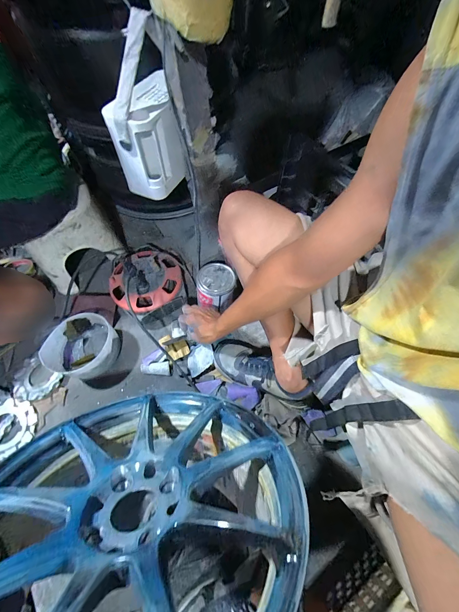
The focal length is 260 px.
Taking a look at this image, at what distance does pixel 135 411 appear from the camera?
0.520 metres

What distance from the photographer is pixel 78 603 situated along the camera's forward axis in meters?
0.230

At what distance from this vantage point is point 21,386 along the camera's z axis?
67.4cm

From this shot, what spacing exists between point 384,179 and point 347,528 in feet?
2.199

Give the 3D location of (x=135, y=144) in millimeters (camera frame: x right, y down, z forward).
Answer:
(-173, -297, 487)

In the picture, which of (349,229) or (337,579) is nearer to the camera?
(349,229)

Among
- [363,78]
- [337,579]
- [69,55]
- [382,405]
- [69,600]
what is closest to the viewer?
[69,600]

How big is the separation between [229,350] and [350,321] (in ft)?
1.148

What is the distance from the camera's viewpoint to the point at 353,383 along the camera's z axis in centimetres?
39.1

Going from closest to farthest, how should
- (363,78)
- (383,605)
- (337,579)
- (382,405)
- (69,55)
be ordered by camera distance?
(382,405) < (383,605) < (337,579) < (69,55) < (363,78)

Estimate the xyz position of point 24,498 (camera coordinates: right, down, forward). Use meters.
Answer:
(-0.259, 0.244, 0.329)

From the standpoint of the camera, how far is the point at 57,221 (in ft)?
2.074

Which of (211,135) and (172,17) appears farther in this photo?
(211,135)

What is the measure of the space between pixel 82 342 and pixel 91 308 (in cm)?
9.8

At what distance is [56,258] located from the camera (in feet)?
2.329

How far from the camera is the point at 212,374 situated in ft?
2.263

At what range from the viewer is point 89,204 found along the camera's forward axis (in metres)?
0.698

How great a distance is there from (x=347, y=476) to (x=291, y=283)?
50.8 centimetres

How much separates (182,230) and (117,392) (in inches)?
22.63

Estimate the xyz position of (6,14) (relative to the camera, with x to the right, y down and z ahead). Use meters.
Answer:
(-0.491, -0.641, 0.588)

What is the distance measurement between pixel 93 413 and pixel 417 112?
23.46 inches

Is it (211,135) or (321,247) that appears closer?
(321,247)

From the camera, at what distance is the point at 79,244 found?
2.319 ft
